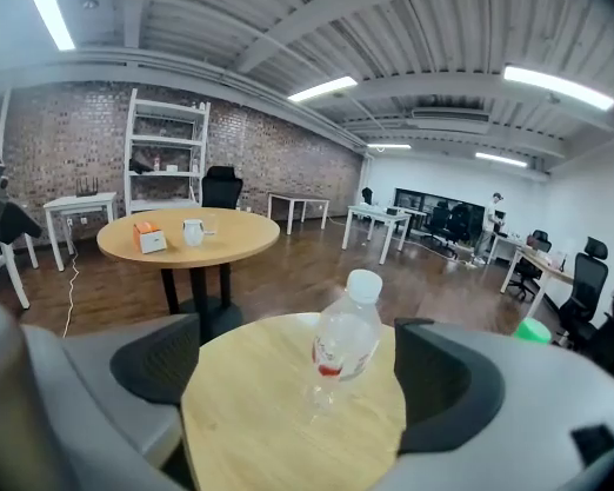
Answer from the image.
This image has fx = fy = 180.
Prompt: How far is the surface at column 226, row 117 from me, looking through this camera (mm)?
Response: 2470

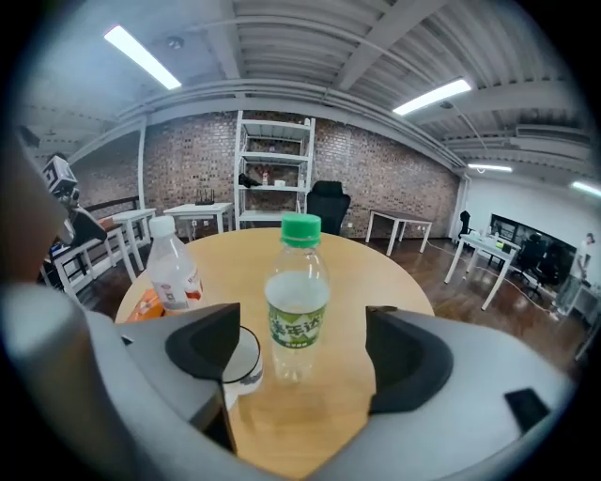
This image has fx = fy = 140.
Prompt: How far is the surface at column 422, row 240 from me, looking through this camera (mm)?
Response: 3404

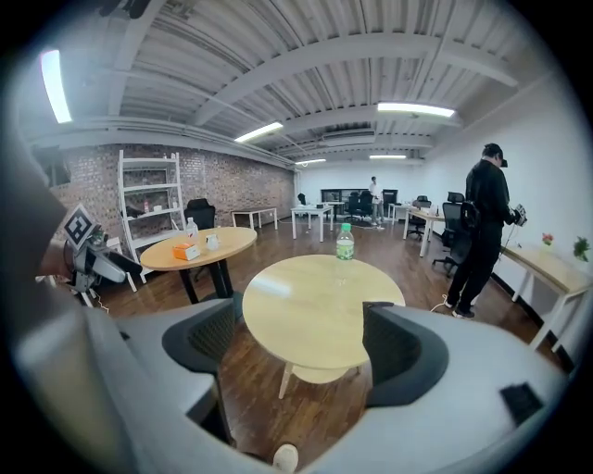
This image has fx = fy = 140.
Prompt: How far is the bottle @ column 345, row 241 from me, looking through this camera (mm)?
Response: 469

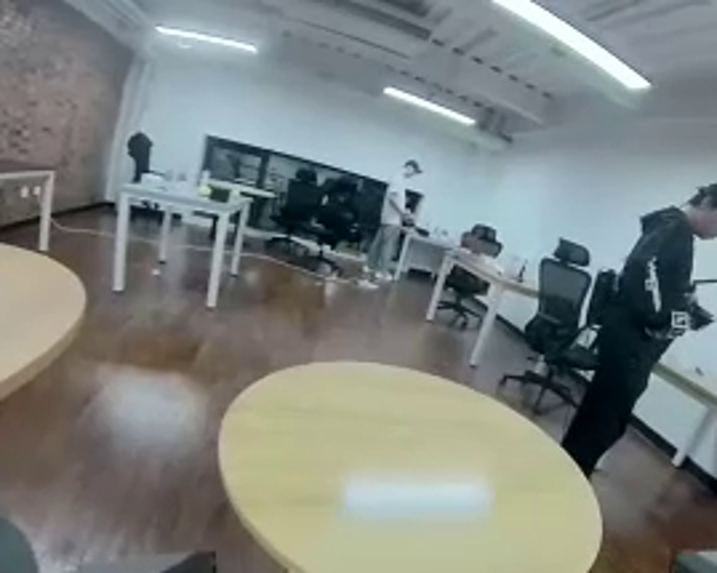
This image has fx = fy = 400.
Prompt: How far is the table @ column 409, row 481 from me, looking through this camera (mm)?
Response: 502

